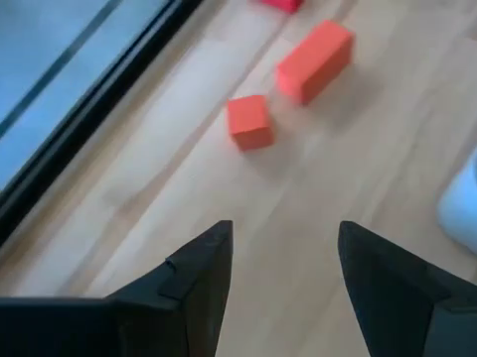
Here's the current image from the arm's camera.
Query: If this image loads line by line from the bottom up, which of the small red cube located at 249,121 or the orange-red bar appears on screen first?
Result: The small red cube.
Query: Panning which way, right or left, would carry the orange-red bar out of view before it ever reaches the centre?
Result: Left.
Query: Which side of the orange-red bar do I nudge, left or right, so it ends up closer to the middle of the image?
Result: Right.
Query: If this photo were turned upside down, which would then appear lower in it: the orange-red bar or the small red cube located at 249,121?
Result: The orange-red bar.
